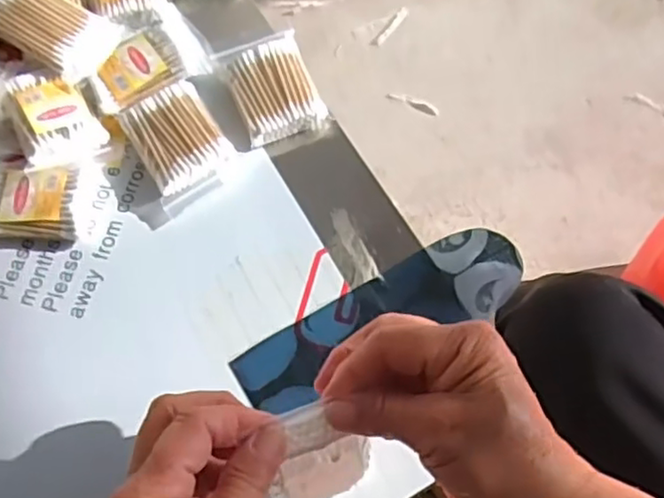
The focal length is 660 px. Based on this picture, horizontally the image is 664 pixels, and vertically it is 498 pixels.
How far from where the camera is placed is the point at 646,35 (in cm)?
103.8

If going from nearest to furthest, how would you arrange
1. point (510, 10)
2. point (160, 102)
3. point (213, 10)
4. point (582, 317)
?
point (582, 317), point (160, 102), point (213, 10), point (510, 10)

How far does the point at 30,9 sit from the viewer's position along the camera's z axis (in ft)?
1.591

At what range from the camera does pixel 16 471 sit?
40.6 centimetres

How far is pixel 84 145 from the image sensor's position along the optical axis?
47.5cm

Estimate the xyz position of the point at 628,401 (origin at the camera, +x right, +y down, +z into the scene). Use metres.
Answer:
(0.158, 0.082, 0.353)

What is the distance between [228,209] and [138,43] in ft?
0.493

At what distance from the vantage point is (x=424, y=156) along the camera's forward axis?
0.994m

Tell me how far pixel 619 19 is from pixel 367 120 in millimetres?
439

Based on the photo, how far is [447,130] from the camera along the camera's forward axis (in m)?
1.014

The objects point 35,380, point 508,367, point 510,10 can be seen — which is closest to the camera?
point 508,367

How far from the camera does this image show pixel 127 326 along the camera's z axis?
17.15 inches

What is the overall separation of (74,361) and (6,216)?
11.1 cm

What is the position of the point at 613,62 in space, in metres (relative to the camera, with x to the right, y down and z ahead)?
(0.436, -0.289, 1.023)

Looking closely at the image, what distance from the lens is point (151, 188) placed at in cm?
47.1

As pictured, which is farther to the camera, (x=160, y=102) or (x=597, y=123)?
(x=597, y=123)

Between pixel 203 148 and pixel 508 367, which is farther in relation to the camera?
pixel 203 148

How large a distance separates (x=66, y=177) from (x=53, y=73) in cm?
8.9

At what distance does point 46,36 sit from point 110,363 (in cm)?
24.6

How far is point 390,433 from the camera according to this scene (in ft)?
0.955

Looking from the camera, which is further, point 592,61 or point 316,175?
point 592,61

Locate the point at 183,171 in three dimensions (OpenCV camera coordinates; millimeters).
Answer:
(-102, -54, 459)

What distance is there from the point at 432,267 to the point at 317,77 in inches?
27.42
